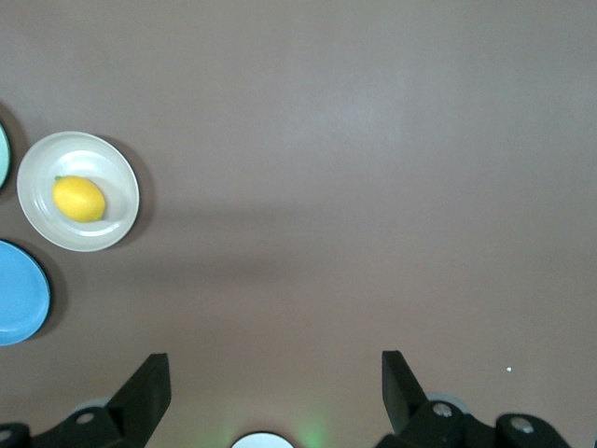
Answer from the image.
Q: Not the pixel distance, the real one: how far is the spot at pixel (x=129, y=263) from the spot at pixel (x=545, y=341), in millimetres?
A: 792 millimetres.
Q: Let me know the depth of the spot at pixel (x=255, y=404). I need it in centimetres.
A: 70.1 centimetres.
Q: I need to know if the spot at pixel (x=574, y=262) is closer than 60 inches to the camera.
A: Yes.
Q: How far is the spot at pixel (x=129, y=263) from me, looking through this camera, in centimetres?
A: 64.6 centimetres.
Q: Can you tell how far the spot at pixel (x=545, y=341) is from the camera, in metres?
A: 0.683 metres.
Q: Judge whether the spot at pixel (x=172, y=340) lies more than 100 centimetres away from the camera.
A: No.
